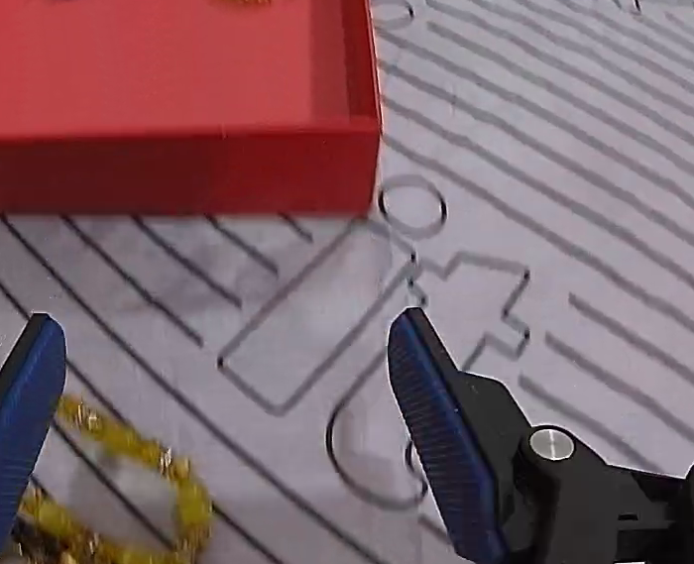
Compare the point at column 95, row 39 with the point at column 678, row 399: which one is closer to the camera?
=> The point at column 678, row 399.
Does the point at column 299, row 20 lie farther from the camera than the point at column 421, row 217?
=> Yes.
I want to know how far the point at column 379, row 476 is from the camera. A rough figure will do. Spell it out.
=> Eighteen centimetres.
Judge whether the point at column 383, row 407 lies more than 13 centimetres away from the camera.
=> Yes.
